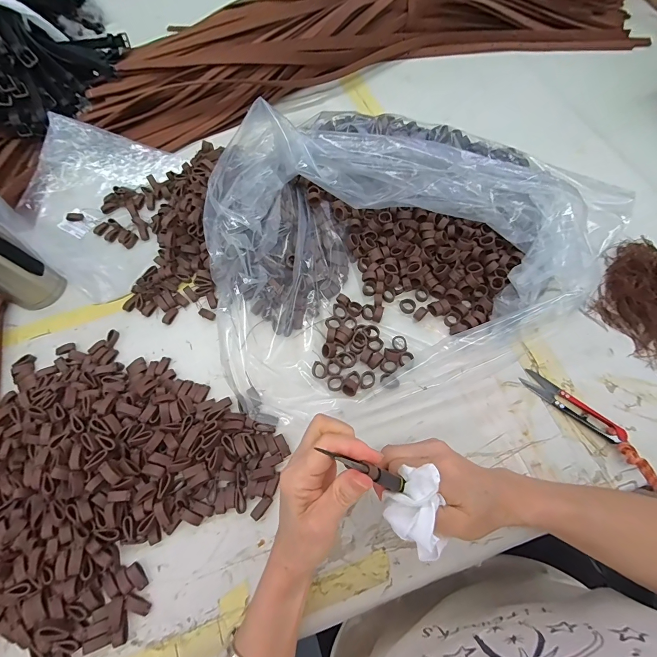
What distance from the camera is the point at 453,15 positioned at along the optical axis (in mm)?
587

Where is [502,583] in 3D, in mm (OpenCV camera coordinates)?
(196, 287, 376)

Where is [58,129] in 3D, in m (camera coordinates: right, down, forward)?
(-0.408, -0.302, 0.504)

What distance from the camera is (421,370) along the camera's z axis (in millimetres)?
380

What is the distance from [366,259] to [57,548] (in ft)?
1.442

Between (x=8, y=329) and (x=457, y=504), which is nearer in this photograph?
(x=457, y=504)

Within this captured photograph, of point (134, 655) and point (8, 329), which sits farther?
point (8, 329)

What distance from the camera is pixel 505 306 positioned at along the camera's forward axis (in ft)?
1.281

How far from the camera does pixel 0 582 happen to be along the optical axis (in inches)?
12.15

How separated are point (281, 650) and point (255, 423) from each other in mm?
186

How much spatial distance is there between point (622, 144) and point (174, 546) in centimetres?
76.2

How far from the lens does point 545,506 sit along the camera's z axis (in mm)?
267

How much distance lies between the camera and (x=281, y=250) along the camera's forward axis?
1.398 feet

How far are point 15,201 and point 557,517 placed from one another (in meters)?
0.794

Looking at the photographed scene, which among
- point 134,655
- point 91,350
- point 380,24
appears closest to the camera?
point 134,655

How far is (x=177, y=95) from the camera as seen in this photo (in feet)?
1.754

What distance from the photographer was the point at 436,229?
0.422 metres

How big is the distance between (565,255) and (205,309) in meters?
0.410

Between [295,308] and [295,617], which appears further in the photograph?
[295,308]

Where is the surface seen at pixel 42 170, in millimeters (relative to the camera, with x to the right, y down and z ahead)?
(-447, -247, 521)

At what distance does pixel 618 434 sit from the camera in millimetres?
338

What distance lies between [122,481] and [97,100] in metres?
0.620

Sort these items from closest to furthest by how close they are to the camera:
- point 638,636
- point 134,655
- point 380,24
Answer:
point 638,636
point 134,655
point 380,24
